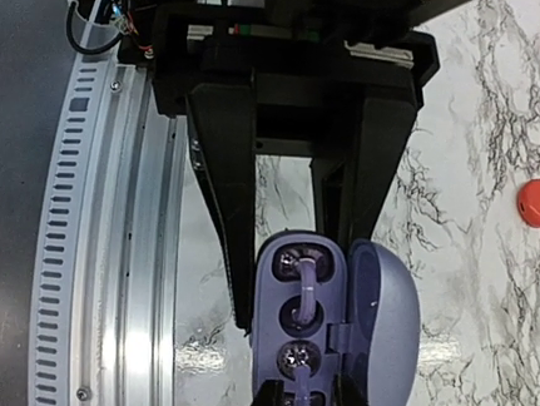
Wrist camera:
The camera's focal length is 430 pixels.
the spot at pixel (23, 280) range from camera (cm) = 32.9
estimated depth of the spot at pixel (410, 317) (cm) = 10.7
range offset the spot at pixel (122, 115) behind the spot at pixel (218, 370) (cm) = 5.7
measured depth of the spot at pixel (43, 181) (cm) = 35.5
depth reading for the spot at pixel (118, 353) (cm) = 31.9
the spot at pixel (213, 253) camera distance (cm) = 34.8
